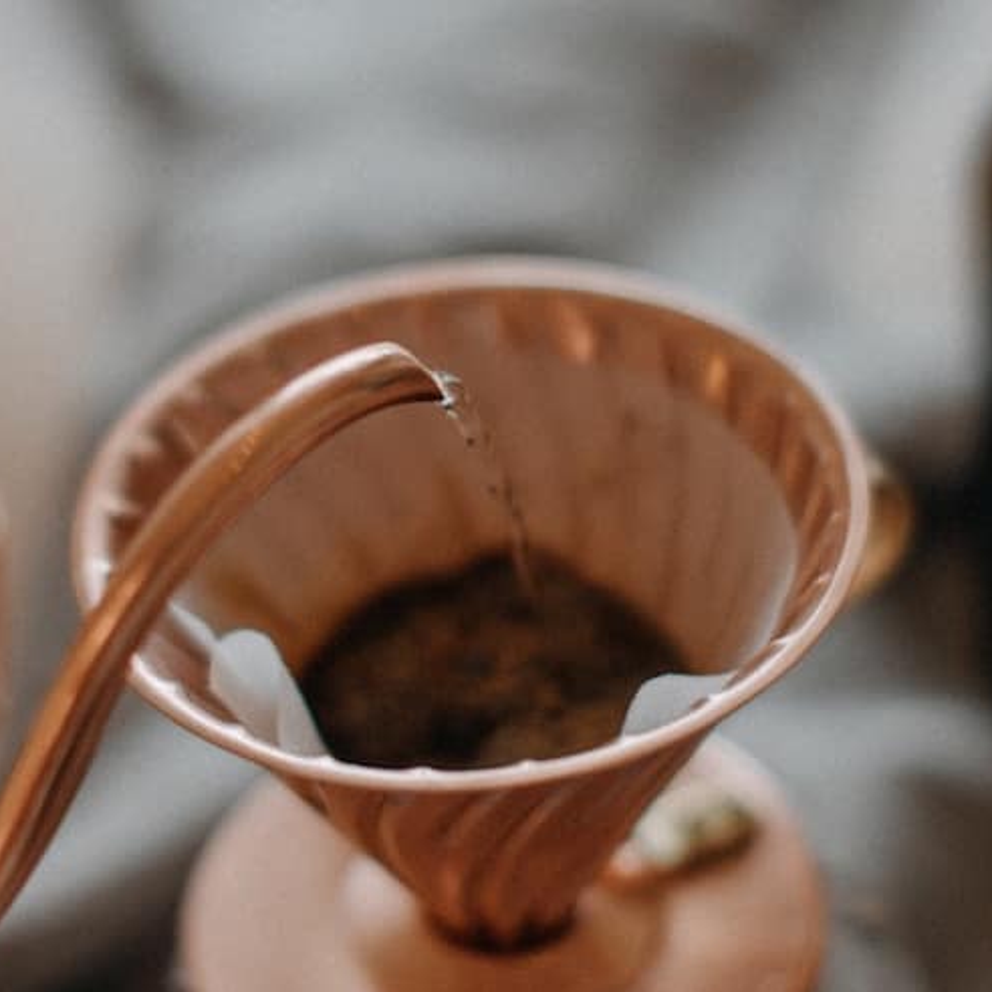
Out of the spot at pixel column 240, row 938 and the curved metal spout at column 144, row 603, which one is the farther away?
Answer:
the spot at pixel column 240, row 938
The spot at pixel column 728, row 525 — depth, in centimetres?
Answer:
47.6 cm
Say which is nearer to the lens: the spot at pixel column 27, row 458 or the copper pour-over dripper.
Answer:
the copper pour-over dripper
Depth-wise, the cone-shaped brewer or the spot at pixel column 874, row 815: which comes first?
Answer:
the cone-shaped brewer
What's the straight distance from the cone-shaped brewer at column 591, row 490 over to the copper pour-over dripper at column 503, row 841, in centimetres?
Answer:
6.9 cm
